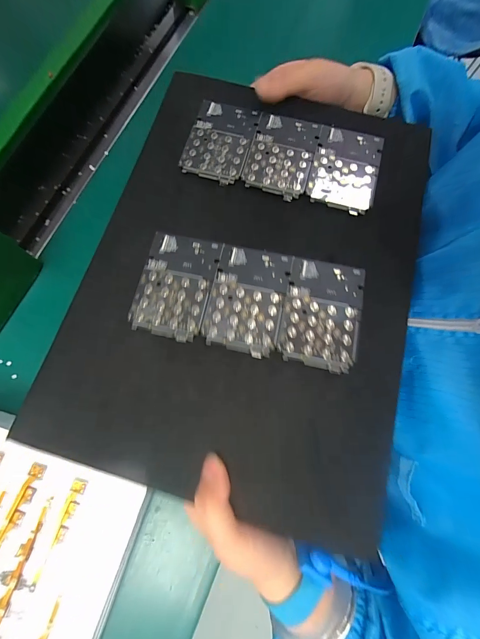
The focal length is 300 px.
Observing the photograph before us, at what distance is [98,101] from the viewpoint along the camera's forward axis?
1.240 ft

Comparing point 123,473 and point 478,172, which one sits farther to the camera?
point 478,172

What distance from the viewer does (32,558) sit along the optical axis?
0.222 metres

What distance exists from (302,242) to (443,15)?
0.748 metres

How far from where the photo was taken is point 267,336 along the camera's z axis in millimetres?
214

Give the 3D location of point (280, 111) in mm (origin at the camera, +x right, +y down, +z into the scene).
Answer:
(36, -186, 265)

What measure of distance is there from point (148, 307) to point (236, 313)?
66 millimetres

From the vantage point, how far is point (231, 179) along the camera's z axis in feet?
0.821

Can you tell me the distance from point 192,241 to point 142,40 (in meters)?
0.359

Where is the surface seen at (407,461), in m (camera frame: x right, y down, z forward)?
(0.116, 0.098, 0.206)

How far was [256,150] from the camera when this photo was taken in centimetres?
25.5

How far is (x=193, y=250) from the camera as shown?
234 mm

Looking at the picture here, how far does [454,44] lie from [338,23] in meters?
0.333

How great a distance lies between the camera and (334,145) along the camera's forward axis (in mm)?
255

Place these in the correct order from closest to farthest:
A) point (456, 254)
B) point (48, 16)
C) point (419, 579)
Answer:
point (419, 579) < point (456, 254) < point (48, 16)

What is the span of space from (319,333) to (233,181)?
14.6 centimetres

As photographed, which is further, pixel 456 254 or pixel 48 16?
pixel 48 16

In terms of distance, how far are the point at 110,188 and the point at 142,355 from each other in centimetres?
24.7

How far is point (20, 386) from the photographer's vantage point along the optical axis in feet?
0.958

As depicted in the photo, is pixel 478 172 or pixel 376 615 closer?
pixel 376 615

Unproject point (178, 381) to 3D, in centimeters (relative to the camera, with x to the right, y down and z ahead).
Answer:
(-4.3, 4.4, 21.0)

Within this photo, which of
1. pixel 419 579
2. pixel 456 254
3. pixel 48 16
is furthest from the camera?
pixel 48 16

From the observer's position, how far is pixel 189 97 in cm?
27.1
